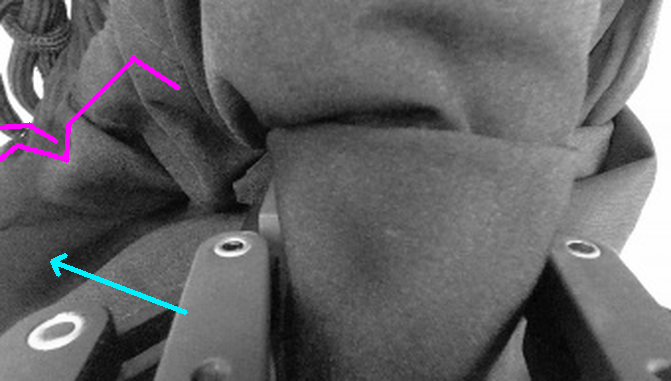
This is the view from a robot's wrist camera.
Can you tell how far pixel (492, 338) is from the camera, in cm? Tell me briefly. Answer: Maybe 5.4 cm.
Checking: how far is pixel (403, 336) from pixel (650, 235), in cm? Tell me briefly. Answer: The distance is about 30.0 cm.
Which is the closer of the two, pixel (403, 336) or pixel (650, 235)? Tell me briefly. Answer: Pixel (403, 336) is closer.
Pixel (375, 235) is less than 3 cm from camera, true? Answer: No.
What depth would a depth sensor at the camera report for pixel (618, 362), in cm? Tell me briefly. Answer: 4.3 cm or so.
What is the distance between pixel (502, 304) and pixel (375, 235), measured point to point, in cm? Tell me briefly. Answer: Approximately 1.8 cm.
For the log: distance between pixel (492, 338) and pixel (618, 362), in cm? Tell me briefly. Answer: 1.4 cm or so.
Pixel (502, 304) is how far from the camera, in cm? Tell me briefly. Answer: 5.3 cm.
